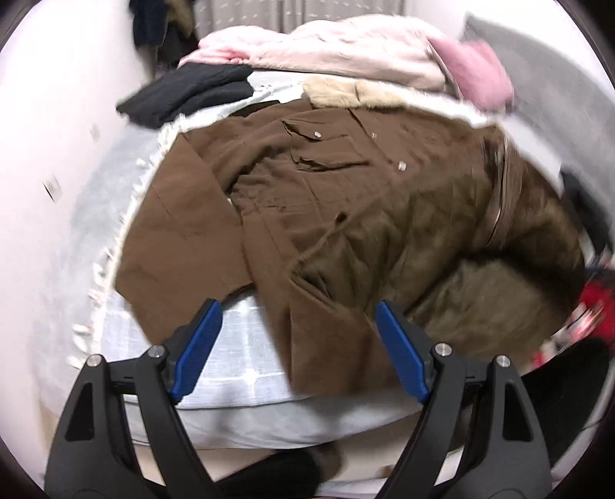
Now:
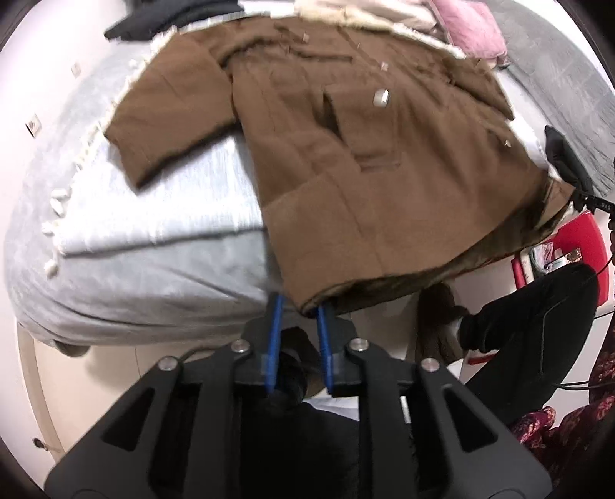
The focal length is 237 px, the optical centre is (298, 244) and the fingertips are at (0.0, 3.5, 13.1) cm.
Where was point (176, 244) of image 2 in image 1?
[201, 410]
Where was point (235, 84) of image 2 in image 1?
[245, 230]
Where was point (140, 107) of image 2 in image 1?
[147, 253]
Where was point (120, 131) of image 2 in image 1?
[130, 288]
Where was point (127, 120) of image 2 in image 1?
[136, 271]
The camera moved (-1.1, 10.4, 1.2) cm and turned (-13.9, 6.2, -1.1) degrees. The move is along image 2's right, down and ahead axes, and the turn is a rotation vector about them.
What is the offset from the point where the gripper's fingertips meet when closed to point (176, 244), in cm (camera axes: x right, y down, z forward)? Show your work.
Same point in image 1: (201, 410)
Lens distortion: too large to triangulate
Depth by eye ~ 16.9 cm
Right of the camera ~ -9.6 cm
Down from the camera ~ 0.0 cm
From the fingertips = (right, down, depth) - fingertips = (-9.6, 0.0, 16.9) - (0.0, 3.5, 13.1) = (-9.6, -3.5, 3.8) cm
Between the fingers? no
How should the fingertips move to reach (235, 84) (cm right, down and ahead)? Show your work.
Same point in image 1: (245, 230)
Lens distortion: too large to triangulate
Depth by eye ~ 21.1 cm
Right of the camera ~ -7.0 cm
Down from the camera ~ -17.7 cm
From the fingertips = (right, down, depth) - fingertips = (-7.0, -17.7, 21.1) - (0.0, 3.5, 13.1) = (-7.0, -21.2, 8.0) cm
Between the fingers? no
